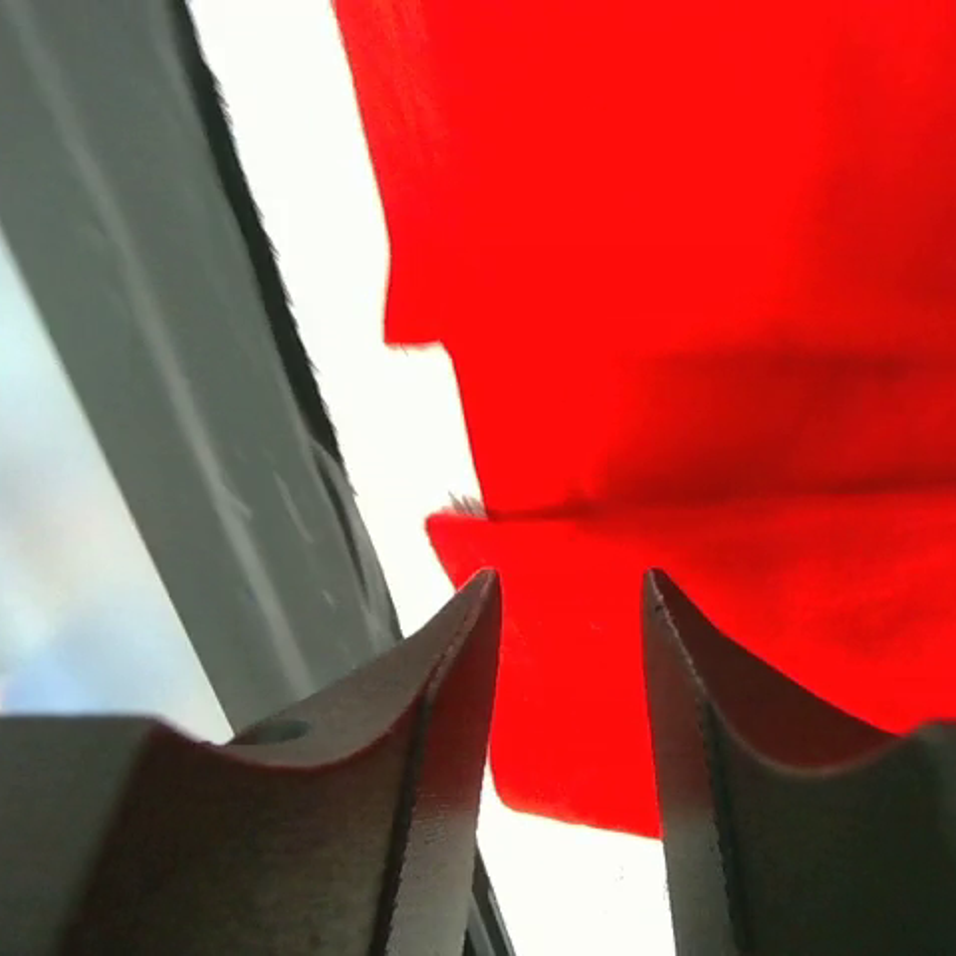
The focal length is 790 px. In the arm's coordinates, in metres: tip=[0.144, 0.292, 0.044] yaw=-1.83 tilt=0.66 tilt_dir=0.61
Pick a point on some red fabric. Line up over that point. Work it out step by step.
Red fabric: at (817, 299)
Spot straight below the gripper: (635, 526)
Offset right in the image ~ 0.033 m
Offset up in the image ~ 0.053 m
Image right, in the arm's axes = (cos(yaw), sin(yaw)) = (cos(-1.83), sin(-1.83)) = (-0.256, -0.967)
Image up, in the arm's axes = (-sin(yaw), cos(yaw)) = (0.967, -0.256)
Move = offset right * image right + offset up * image up = 0.033 * (-0.256, -0.967) + 0.053 * (0.967, -0.256) = (0.043, -0.045) m
Goal = tip + move = (0.144, 0.292) + (0.043, -0.045) = (0.187, 0.247) m
Length of the move = sqrt(0.043**2 + (-0.045)**2) = 0.062 m
Lined up already (within 0.02 m)? 0.062 >= 0.02, so no
